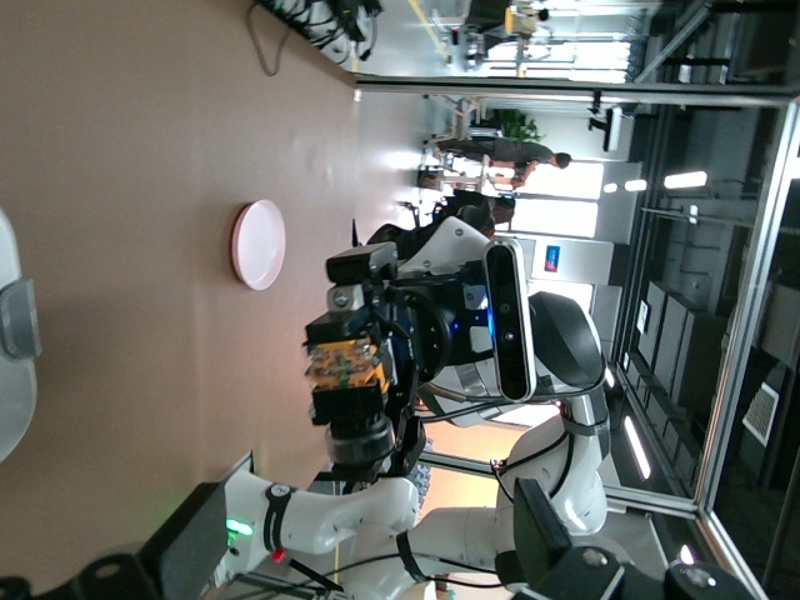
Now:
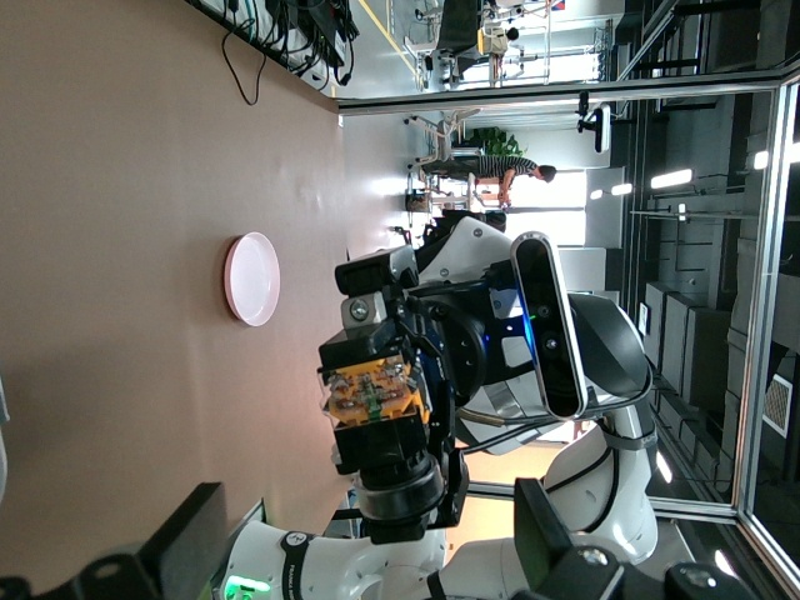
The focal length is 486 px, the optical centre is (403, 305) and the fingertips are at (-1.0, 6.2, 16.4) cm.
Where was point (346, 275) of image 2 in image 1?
[334, 267]
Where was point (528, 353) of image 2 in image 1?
[490, 341]
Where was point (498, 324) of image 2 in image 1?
[468, 314]
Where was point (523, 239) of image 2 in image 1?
[493, 244]
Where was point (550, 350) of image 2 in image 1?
[508, 342]
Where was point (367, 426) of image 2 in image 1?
[337, 390]
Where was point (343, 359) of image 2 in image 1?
[323, 337]
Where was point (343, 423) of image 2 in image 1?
[318, 386]
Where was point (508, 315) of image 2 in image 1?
[478, 307]
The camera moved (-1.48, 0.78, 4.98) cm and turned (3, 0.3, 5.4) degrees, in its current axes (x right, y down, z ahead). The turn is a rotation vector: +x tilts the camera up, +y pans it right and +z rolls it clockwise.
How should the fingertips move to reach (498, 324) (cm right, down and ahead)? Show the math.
In image 1: (468, 314)
Lens distortion: small
Without the rotation = (468, 314) rotated by (-3, -0.3, -5.4) degrees = (467, 333)
Shift in x = 467 - 498 = -31 px
Pixels from centre = 467 - 403 = 64 px
Depth = (focal length * move right - pixels from centre * move ahead) / shift = (486 * (-1.48) - 64 * 4.98) / (-31) = (-719.28 - 318.72) / (-31) = -1038 / (-31) = 33.5 cm
Right of the camera = (x - centre x) * depth / focal length = (498 - 403) * 33.5 / 486 = 6.5 cm
Down from the camera = (y - centre y) * depth / focal length = (324 - 305) * 33.5 / 486 = 1.3 cm
From the fingertips = (right, down, depth) - fingertips = (6.5, 1.3, 33.5) - (-1.0, 6.2, 16.4) = (7.5, -4.9, 17.1) cm
If I closed now, would that point be between the fingertips? no
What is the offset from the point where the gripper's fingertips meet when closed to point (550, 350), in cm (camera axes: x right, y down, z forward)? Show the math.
In image 1: (508, 342)
Lens distortion: small
Without the rotation = (508, 342) rotated by (-3, -0.3, -5.4) degrees = (510, 358)
Shift in x = 510 - 550 = -40 px
Pixels from centre = 510 - 403 = 107 px
Depth = (focal length * move right - pixels from centre * move ahead) / shift = (486 * (-1.48) - 107 * 4.98) / (-40) = (-719.28 - 532.86) / (-40) = -1252.14 / (-40) = 31.3 cm
Right of the camera = (x - centre x) * depth / focal length = (550 - 403) * 31.3 / 486 = 9.5 cm
Down from the camera = (y - centre y) * depth / focal length = (350 - 305) * 31.3 / 486 = 2.9 cm
From the fingertips = (right, down, depth) - fingertips = (9.5, 2.9, 31.3) - (-1.0, 6.2, 16.4) = (10.5, -3.3, 14.9) cm
If I closed now, would that point be between the fingertips? no
